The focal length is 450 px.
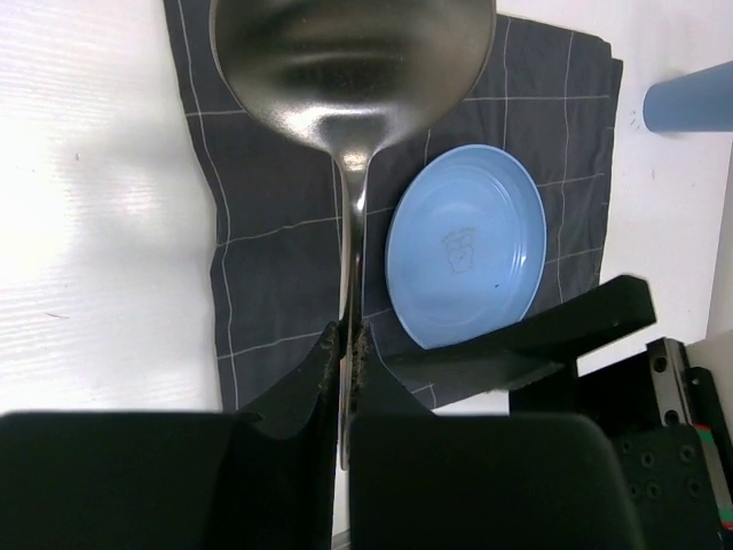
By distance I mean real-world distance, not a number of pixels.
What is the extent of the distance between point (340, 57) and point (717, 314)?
2.978 feet

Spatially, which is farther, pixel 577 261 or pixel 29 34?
pixel 577 261

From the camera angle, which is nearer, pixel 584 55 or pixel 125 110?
pixel 125 110

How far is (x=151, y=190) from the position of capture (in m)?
0.294

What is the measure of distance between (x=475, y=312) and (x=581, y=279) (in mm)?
176

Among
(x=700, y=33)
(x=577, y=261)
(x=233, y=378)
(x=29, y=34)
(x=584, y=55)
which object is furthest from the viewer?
(x=700, y=33)

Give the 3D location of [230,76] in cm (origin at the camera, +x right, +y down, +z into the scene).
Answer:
(-3.6, -5.4, 11.8)

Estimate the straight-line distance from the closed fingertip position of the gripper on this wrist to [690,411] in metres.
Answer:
0.124

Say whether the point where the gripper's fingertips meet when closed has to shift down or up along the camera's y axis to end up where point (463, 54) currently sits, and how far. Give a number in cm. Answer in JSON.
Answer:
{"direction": "up", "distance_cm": 7.9}

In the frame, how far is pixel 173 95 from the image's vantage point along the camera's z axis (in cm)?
29.0

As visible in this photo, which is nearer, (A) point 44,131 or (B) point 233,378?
(A) point 44,131

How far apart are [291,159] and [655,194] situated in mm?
539

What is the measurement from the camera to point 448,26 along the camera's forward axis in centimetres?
12.0

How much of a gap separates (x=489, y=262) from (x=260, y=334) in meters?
0.247

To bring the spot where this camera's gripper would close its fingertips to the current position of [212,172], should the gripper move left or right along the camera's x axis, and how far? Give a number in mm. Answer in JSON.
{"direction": "left", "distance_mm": 97}

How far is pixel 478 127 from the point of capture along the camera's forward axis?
1.381 ft

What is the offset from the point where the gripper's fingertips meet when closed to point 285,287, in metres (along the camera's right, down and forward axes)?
(-0.056, -0.011, 0.198)

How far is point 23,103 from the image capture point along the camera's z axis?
0.252 metres

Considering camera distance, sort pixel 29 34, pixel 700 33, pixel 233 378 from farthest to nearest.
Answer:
1. pixel 700 33
2. pixel 233 378
3. pixel 29 34

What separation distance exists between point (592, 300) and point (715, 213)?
2.392 ft

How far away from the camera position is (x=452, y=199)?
42.2 cm

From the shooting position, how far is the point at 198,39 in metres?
0.288

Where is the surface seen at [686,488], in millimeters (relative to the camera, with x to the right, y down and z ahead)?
(104, 68, 145)

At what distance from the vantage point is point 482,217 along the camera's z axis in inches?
17.53

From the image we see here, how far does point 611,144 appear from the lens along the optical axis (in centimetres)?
53.9

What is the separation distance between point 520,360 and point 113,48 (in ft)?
0.957

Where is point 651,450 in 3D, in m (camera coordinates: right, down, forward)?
(0.102, 0.061, 0.159)
